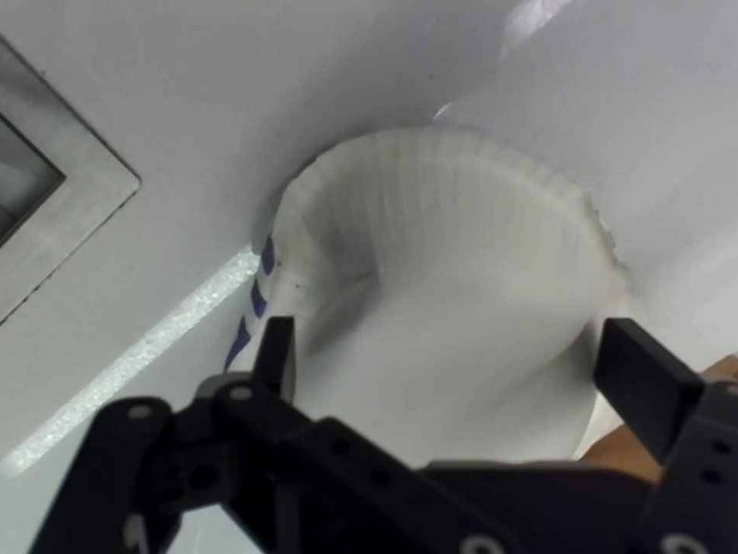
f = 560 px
Of point (686, 336) and point (132, 107), the lower depth value goes to point (132, 107).
The camera is separated from point (327, 131) by 0.172 metres.
Of point (736, 141) and point (25, 195), the one farther from the camera is point (25, 195).
Relative to the camera, point (367, 134) sits at a depth of 0.173 metres.
The distance from the camera to point (564, 161) is 0.178 metres.
The actual distance between point (25, 195) and point (367, 134) is close to 0.282 metres.
Point (327, 131) and point (564, 161) are 0.074 metres apart.
